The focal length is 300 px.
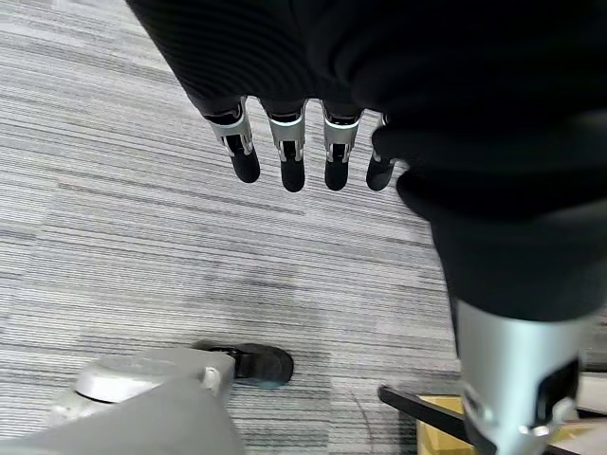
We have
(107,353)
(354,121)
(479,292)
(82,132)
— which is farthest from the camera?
(82,132)

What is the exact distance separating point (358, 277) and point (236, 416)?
0.331m

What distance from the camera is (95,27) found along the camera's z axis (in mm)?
611

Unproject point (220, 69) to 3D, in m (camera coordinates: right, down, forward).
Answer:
(-0.023, -0.045, 0.077)

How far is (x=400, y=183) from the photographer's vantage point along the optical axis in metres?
0.069

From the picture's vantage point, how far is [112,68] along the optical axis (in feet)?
1.957

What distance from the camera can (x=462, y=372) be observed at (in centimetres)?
7.7

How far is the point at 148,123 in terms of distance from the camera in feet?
1.924

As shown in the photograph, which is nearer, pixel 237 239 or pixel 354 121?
pixel 354 121

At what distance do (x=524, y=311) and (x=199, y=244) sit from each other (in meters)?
0.550

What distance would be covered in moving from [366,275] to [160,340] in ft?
1.297

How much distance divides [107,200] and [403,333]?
61.0cm

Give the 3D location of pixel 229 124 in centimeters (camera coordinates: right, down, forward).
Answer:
(-3.6, -5.4, 13.3)

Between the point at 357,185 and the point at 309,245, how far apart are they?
18.6 cm

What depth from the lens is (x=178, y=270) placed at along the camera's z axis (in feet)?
1.740

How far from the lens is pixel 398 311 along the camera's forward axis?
0.607m

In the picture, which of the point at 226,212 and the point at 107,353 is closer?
the point at 107,353

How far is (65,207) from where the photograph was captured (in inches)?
20.30

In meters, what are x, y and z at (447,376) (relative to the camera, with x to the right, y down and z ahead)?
(0.273, 0.263, 0.593)

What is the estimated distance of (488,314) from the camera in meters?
0.063

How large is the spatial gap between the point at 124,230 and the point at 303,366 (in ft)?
1.314

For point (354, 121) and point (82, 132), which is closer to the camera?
point (354, 121)

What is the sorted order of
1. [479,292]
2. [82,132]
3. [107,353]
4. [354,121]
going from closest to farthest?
[479,292]
[354,121]
[107,353]
[82,132]
